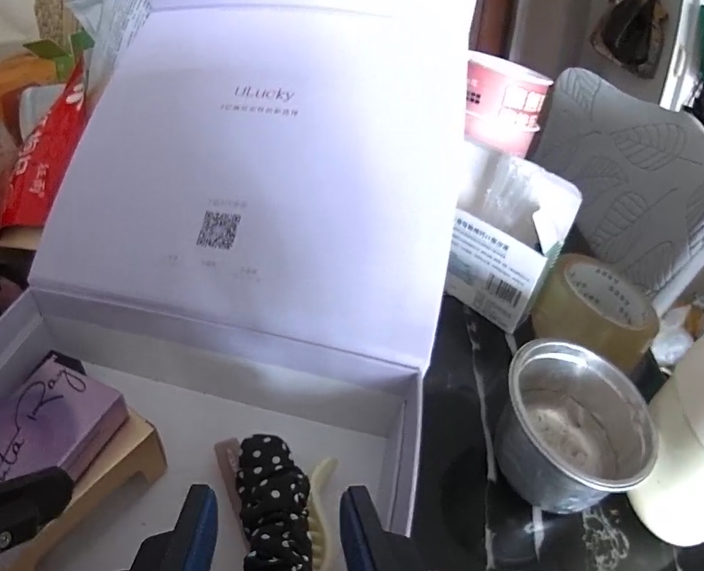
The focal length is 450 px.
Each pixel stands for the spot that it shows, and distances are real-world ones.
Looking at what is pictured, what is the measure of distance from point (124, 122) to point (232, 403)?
183 mm

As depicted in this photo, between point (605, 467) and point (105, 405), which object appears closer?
point (105, 405)

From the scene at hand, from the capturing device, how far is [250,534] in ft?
0.448

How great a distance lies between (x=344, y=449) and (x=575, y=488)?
0.397 feet

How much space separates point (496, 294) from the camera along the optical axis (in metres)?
0.325

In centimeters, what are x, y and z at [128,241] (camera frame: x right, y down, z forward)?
(-11.6, -2.7, 21.6)

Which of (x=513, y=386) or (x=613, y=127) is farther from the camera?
(x=613, y=127)

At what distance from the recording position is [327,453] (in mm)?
218

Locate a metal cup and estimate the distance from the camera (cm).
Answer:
[573,443], 24.6 cm

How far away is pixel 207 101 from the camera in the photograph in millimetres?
241

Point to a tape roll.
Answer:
[595, 305]

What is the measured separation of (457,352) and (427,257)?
113 mm

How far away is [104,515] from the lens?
16.7 centimetres

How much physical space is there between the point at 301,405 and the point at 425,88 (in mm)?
194

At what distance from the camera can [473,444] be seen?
24.3 centimetres

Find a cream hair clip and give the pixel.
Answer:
[325,523]

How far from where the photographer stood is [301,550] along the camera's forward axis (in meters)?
0.125

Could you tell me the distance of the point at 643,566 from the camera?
188mm

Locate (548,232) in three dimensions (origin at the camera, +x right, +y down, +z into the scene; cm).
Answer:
(14.0, -4.3, 29.8)

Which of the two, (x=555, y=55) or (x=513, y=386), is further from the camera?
(x=555, y=55)

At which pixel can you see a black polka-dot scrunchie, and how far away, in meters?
(272, 538), 0.127 meters
